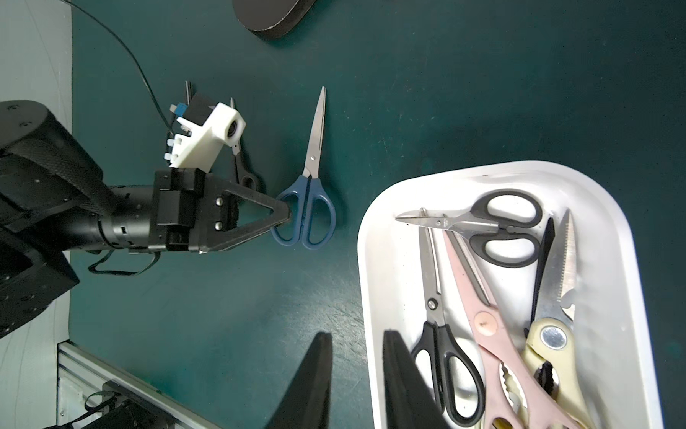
Query: Report the depth value at the storage box located at [388, 297].
1: 5.8 cm 2: 23.9 cm 3: 11.8 cm
Result: 2
Query: How far is the blue-handled scissors located at [312, 166] from me, looking through this camera?
1: 42.3 cm 2: 19.4 cm 3: 28.7 cm
Result: 3
Query: Is the pink shears located at [486, 321] farther from the camera than pixel [238, 361], or is it the other way around?
1: the pink shears located at [486, 321] 2: pixel [238, 361]
Result: 2
Query: what is the distance from camera to pixel [126, 388] minus the distance to pixel [180, 231]
1: 14.7 cm 2: 23.9 cm
Result: 2
Query: Which has the larger depth value, pixel [588, 262] or pixel [328, 263]?
1: pixel [328, 263] 2: pixel [588, 262]
Result: 1
Query: Work out how far pixel [106, 192] is from the camera's viewpoint.
1: 21.6 cm 2: 15.2 cm 3: 30.7 cm
Result: 1
